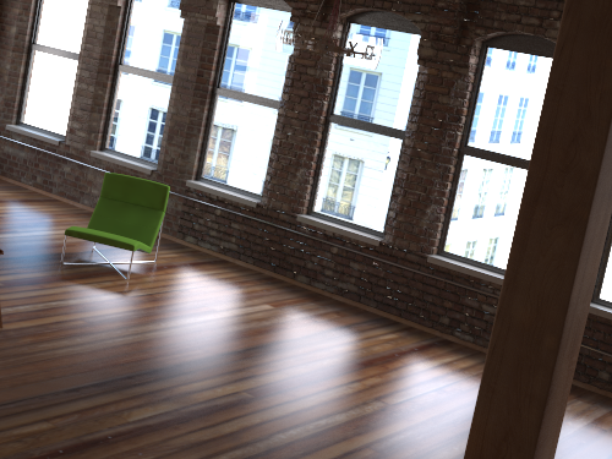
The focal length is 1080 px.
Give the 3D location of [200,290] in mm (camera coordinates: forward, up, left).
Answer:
(9992, -561, 975)

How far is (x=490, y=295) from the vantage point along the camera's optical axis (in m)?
9.89

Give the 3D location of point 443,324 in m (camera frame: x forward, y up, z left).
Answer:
(10.18, -0.86, -1.25)

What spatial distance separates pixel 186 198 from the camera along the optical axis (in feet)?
38.4

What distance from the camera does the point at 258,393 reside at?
24.9 ft

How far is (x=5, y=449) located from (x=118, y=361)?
5.95ft

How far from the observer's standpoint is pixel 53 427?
627 cm

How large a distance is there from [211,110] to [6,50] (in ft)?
10.6

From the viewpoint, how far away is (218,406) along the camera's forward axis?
718 centimetres

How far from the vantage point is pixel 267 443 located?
22.2 ft

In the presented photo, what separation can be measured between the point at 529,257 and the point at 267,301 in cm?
562

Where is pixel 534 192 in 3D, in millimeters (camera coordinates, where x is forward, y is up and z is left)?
(4636, 158, -947)

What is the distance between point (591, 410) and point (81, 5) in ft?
24.4

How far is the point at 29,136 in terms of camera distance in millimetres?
12976

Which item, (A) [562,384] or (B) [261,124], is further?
(B) [261,124]

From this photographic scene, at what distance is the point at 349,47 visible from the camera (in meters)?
7.86

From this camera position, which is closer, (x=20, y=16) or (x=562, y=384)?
(x=562, y=384)

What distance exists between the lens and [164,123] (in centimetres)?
1206

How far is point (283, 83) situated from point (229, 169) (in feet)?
3.67

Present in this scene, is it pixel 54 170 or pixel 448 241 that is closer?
pixel 448 241

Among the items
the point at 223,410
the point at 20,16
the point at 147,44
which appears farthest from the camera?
the point at 20,16

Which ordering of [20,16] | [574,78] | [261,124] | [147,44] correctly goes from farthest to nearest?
[20,16]
[147,44]
[261,124]
[574,78]

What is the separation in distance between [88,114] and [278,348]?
4924mm
